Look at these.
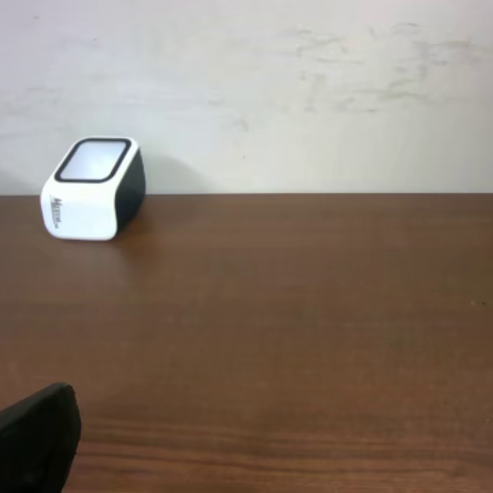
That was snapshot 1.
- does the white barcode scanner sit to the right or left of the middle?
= left
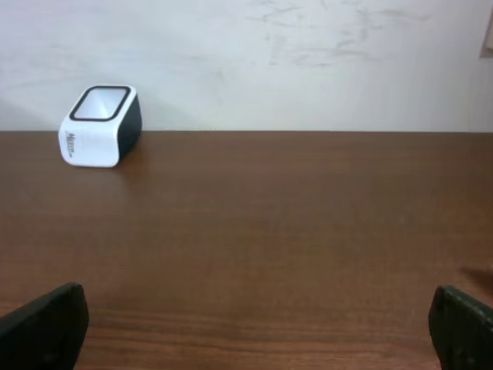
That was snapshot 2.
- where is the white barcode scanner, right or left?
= left
